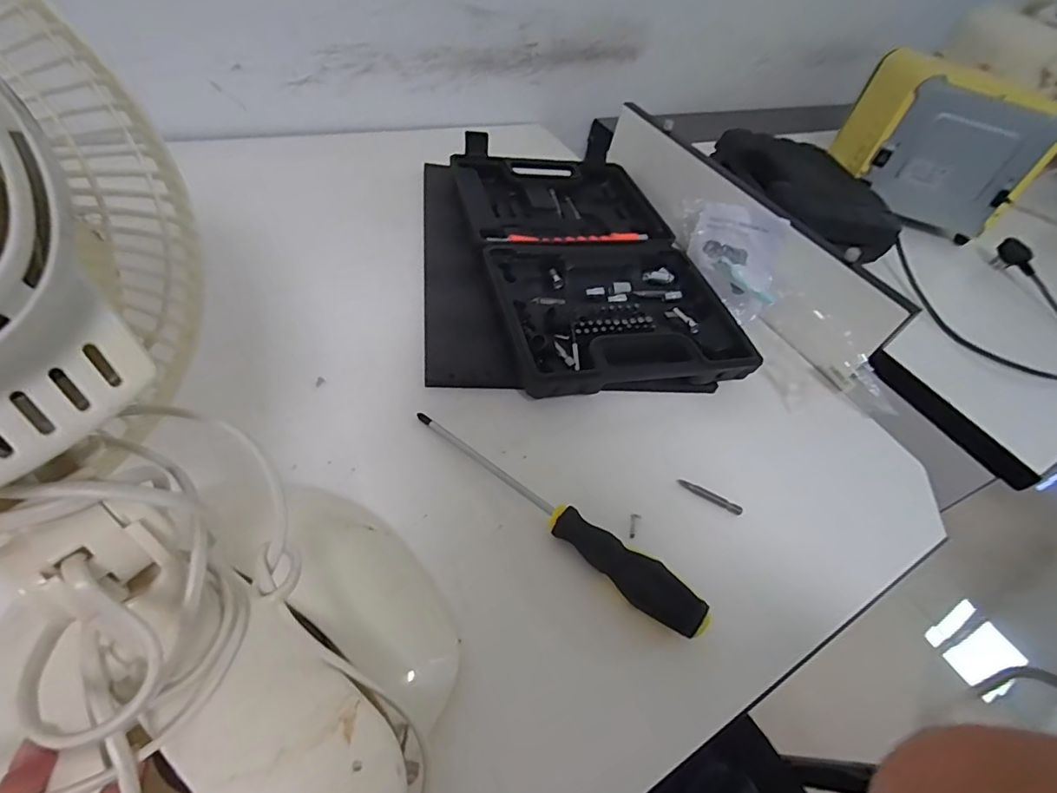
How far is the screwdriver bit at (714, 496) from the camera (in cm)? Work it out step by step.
Edges: (677, 480), (742, 513)
Real size ≈ 5.3 cm
Size in the image = √((742 − 677)² + (513 − 480)²) = 73 px
Focal length ≈ 510 px
Depth = focal length × real size / size in the image = 510 × 5.3 / 73 = 37.0 cm
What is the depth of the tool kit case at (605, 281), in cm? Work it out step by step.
Edges: (467, 136), (758, 367)
Real size ≈ 36.8 cm
Size in the image = √((758 − 467)² + (367 − 136)²) = 372 px
Depth = focal length × real size / size in the image = 510 × 36.8 / 372 = 50.5 cm
